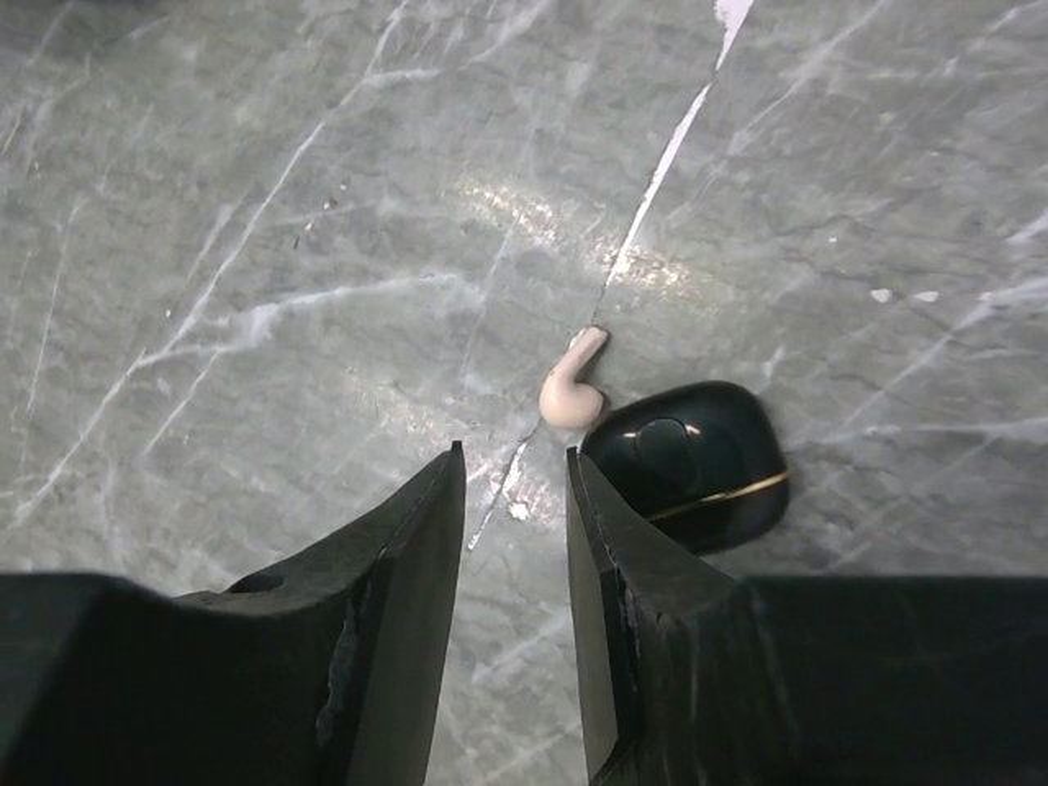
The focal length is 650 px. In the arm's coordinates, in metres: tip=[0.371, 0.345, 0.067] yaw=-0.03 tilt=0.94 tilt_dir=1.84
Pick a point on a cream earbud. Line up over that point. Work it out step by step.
Cream earbud: pixel (569, 405)
Going straight down, the gripper lands at: (583, 450)
Error right in the picture: about -0.001 m
Error up in the picture: about 0.014 m
Picture right, in the arm's axes = (cos(yaw), sin(yaw)) = (cos(-0.03), sin(-0.03)) = (1.000, -0.030)
Picture up, in the arm's axes = (-sin(yaw), cos(yaw)) = (0.030, 1.000)
Move = error right * picture right + error up * picture up = -0.001 * (1.000, -0.030) + 0.014 * (0.030, 1.000) = (-0.001, 0.014) m
Goal = tip + move = (0.371, 0.345) + (-0.001, 0.014) = (0.370, 0.359) m
Length of the move = sqrt((-0.001)^2 + 0.014^2) = 0.014 m
Lined up already (within 0.02 m)? 0.014 < 0.02, so yes
